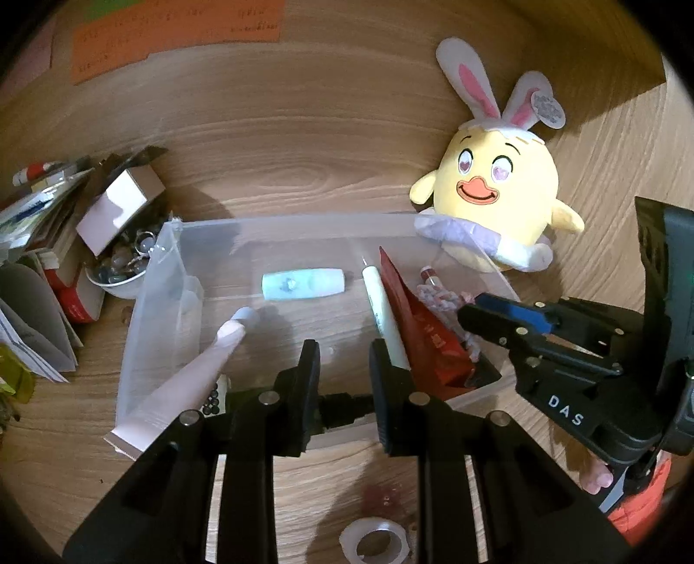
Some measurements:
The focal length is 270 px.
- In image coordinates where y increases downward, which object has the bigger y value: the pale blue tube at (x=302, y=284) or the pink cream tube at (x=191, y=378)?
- the pink cream tube
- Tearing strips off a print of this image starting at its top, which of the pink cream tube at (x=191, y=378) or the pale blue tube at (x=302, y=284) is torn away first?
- the pale blue tube
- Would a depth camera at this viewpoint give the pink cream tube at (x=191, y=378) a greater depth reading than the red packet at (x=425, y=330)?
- no
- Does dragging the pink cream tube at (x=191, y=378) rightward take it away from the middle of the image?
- no
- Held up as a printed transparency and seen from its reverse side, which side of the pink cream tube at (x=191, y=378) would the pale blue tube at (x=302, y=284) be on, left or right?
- left
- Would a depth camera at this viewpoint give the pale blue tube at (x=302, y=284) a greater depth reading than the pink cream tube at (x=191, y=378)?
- yes
